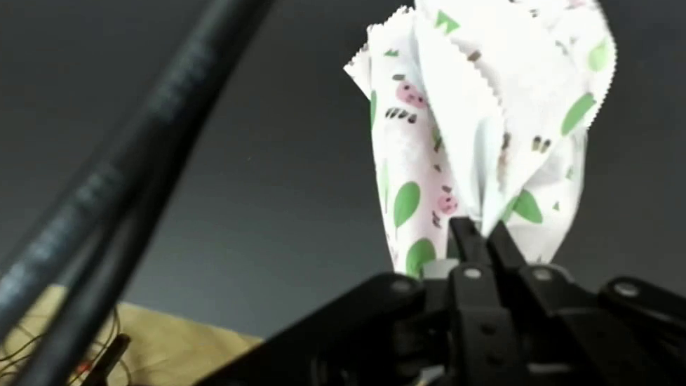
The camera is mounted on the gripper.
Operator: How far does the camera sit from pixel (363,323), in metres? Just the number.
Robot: 0.105
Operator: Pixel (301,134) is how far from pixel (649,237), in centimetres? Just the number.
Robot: 24.6
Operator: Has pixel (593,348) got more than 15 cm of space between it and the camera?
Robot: No
